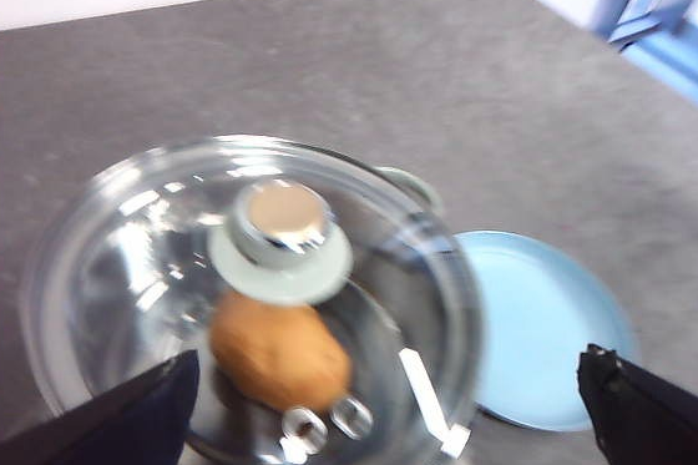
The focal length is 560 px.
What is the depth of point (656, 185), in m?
0.713
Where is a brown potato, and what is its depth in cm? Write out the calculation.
Pixel: (279, 352)
Edges: (210, 342), (352, 370)
Span in pixels = sqrt((352 - 210)**2 + (370 - 342)**2) = 145 px
True span ~ 9.1 cm
Depth = focal length * true span / span in pixels = 560 * 9.1 / 145 = 35.1 cm
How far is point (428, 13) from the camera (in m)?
0.887
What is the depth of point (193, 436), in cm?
34.3
